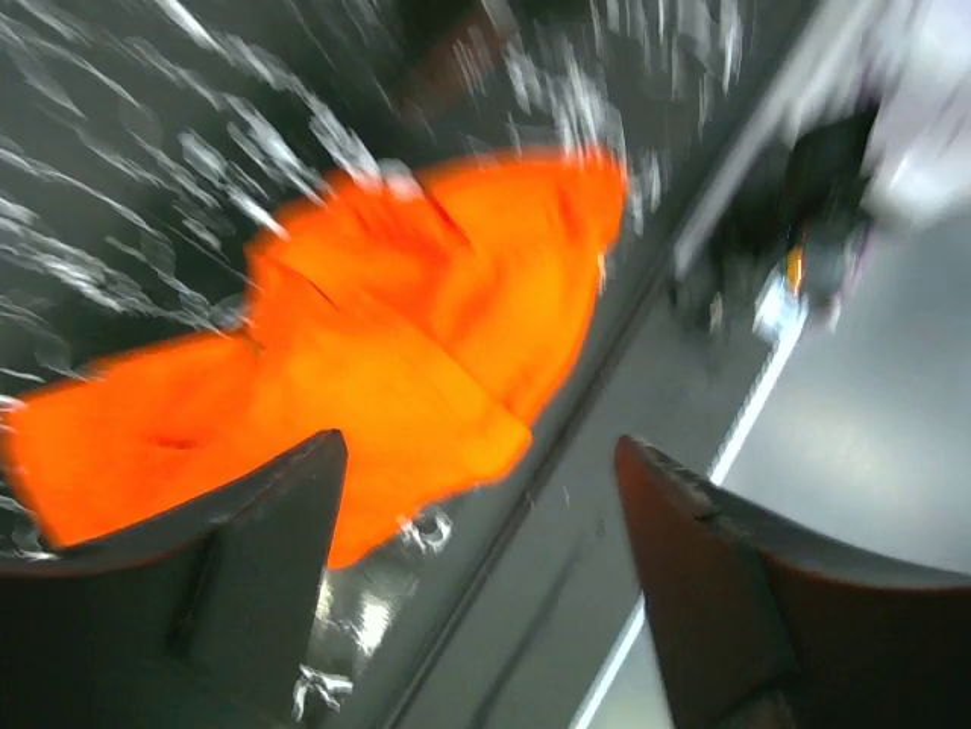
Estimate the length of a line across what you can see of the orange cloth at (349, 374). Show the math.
Real size ≈ 21.7 cm
Edge pixels: (254, 243), (439, 498)
Size in pixels = √((439 − 254)² + (498 − 243)²) = 315 px
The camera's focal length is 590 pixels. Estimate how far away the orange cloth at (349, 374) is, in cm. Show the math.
Depth = focal length × real size / size in pixels = 590 × 21.7 / 315 = 40.6 cm
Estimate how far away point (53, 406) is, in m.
0.37
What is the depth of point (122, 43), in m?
0.39
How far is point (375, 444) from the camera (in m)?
0.39
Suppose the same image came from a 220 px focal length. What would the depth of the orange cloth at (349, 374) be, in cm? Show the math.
Depth = focal length × real size / size in pixels = 220 × 21.7 / 315 = 15.2 cm
